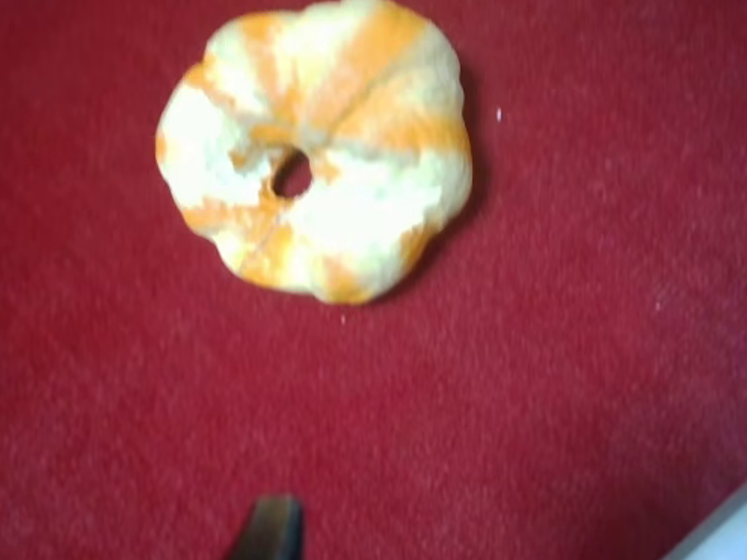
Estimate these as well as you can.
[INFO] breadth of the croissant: 0.102 meters
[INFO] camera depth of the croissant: 0.301 meters
